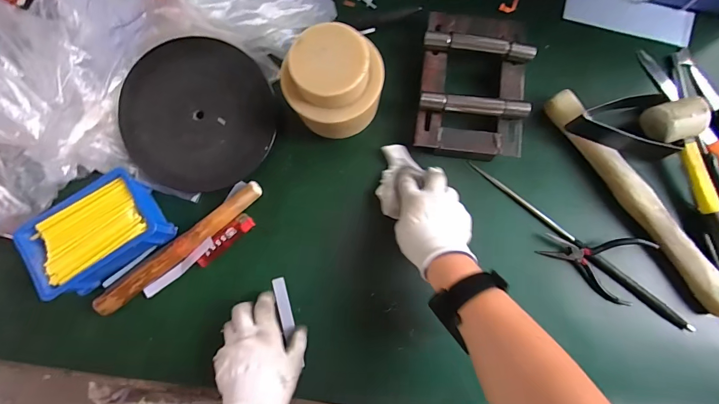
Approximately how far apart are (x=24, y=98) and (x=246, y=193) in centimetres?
23.2

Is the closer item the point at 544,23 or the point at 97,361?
the point at 97,361

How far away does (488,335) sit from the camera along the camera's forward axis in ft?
0.963

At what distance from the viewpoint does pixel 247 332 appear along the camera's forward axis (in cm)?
39.1

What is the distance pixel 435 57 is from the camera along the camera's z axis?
0.479 m

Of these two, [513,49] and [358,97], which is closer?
[358,97]

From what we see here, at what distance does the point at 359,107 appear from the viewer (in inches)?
15.92

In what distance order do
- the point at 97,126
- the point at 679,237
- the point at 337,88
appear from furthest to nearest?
1. the point at 97,126
2. the point at 679,237
3. the point at 337,88

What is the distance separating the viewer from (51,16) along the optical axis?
52.3 cm

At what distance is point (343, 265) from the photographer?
0.481 m

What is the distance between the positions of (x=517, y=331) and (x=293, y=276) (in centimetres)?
29.1

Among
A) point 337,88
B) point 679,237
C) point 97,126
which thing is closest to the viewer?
point 337,88

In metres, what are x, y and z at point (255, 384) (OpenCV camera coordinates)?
(-0.103, 0.181, 0.358)

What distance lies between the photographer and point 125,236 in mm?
431

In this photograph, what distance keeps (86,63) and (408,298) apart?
20.23 inches

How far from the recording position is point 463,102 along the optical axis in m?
0.445

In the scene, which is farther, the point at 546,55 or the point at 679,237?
the point at 546,55

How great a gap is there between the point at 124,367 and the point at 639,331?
64.9 centimetres

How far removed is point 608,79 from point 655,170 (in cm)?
14.1

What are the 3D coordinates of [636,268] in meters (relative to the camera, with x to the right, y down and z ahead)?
(0.378, 0.091, 0.480)

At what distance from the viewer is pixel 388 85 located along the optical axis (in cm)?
51.2

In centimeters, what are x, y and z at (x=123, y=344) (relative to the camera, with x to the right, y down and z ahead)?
(-29.8, 18.0, 46.2)

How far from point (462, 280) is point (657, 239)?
295 mm
